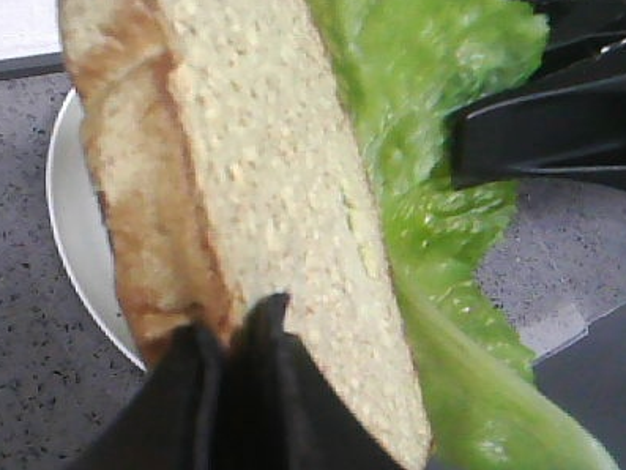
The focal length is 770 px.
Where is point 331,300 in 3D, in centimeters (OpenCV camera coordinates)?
(0.4, 1.3, 15.6)

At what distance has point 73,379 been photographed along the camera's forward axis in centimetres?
27.9

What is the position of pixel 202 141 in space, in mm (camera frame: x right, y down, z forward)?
(-18, -15, 122)

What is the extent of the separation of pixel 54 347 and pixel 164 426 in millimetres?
207

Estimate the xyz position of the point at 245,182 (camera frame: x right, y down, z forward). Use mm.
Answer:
(-12, -9, 132)

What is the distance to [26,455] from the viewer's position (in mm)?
261

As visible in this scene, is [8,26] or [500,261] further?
[500,261]

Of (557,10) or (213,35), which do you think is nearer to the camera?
(213,35)

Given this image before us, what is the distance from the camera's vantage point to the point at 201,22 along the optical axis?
0.130 metres

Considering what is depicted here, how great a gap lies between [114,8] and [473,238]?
0.550 ft

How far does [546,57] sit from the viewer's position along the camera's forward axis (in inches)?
10.03

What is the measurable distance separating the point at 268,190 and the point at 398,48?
0.109m

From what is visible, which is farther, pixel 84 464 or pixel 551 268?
pixel 551 268

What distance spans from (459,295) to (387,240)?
0.029m

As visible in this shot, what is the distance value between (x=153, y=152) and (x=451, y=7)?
0.479ft

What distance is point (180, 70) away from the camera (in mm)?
121

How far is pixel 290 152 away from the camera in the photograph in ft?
0.503

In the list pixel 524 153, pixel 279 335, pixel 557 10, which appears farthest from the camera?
pixel 557 10

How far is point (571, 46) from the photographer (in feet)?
0.837

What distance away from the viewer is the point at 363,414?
0.525 feet

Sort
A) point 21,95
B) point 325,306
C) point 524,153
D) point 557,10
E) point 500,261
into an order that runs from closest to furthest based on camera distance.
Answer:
point 325,306
point 524,153
point 557,10
point 21,95
point 500,261

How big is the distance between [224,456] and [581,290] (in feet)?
1.151

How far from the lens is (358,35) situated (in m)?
0.229
